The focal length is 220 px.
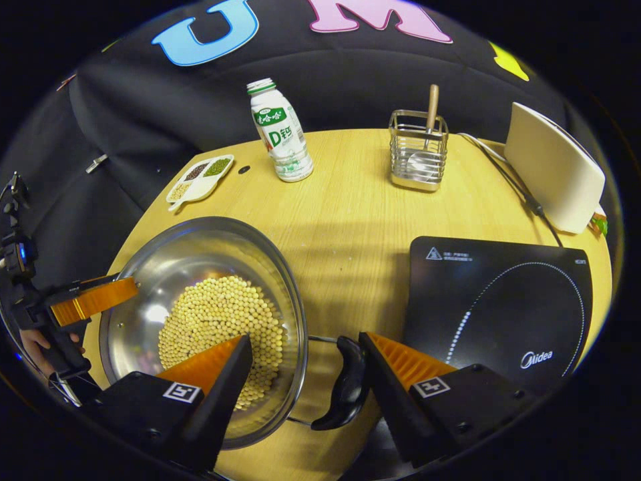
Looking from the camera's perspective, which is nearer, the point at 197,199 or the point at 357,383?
the point at 357,383

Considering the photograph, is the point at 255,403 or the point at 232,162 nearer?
the point at 255,403

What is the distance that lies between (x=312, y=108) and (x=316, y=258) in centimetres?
52.3

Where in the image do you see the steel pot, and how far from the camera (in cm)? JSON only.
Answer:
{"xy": [187, 267], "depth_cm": 23.8}

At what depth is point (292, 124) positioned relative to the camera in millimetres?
285

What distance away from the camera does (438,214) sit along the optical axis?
0.818 ft

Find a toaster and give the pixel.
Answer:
(554, 170)

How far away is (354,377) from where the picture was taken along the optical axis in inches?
4.04

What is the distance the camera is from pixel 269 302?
20.7 centimetres

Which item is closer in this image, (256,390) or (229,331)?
(256,390)

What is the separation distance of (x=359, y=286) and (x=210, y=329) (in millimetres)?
174

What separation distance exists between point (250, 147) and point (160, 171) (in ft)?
1.631

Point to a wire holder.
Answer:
(417, 150)

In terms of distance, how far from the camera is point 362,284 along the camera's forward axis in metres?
0.219

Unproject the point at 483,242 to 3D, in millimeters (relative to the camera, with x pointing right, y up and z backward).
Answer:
(147, 0, -152)

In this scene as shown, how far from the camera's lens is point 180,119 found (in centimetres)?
49.2

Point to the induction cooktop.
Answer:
(501, 300)

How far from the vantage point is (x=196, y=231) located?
22.1cm

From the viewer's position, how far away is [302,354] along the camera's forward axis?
120 millimetres

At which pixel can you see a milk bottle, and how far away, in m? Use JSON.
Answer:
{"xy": [280, 130], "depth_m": 0.281}

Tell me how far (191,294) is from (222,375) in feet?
0.619

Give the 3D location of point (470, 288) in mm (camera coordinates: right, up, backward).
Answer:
(117, -40, -132)

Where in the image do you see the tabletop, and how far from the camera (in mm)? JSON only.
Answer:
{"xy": [353, 214], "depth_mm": 282}
